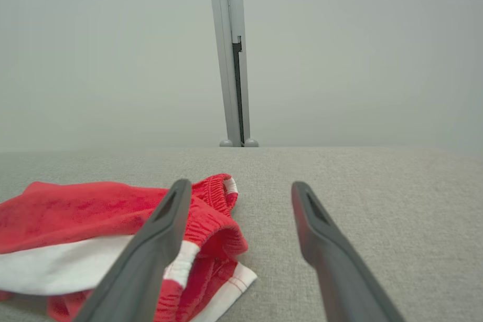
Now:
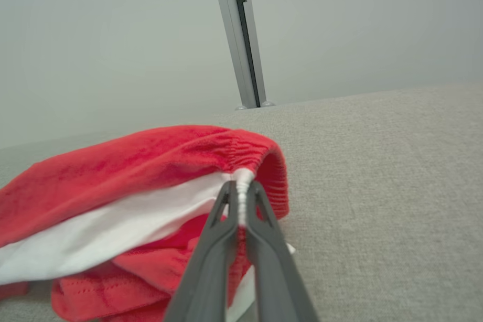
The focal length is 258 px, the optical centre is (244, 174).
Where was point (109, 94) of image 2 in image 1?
[103, 113]
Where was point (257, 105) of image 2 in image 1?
[242, 140]
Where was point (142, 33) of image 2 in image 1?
[144, 65]
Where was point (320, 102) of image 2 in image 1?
[296, 150]
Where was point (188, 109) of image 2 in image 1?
[177, 136]
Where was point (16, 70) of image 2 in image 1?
[14, 79]
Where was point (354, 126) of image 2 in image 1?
[320, 176]
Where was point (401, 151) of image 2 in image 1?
[354, 203]
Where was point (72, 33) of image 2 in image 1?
[76, 54]
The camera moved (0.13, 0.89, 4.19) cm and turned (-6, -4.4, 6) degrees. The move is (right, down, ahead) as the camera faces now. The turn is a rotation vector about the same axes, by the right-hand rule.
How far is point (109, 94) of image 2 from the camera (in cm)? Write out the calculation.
In image 1: (103, 113)
Lens distortion: small
Corrected for the turn = (103, 113) rotated by (6, 4.4, -6) degrees = (117, 101)
Shift in x = 117 − 109 = 8 px, too small to triangulate
Depth ≈ 68.8 cm
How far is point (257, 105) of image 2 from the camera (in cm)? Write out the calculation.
In image 1: (242, 140)
Lens distortion: small
Corrected for the turn = (242, 140) rotated by (6, 4.4, -6) degrees = (257, 111)
Shift in y = 111 − 105 = 6 px, too small to triangulate
Depth ≈ 66.7 cm
